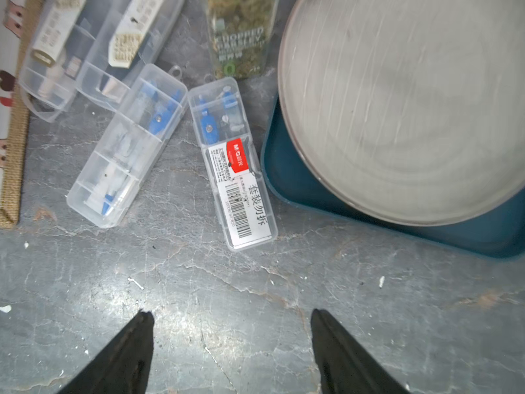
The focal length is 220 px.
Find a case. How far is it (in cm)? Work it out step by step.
Location: (220, 122)
Edges: (209, 83), (253, 246)
Size in the image = √((253 - 209)² + (246 - 83)²) = 169 px
Actual size ≈ 12.5 cm
Distance from the camera = focal length · actual size / size in the image = 220 · 12.5 / 169 = 16.3 cm
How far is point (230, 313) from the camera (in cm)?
18.6
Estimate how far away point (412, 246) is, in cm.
18.3
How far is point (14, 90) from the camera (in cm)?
19.1
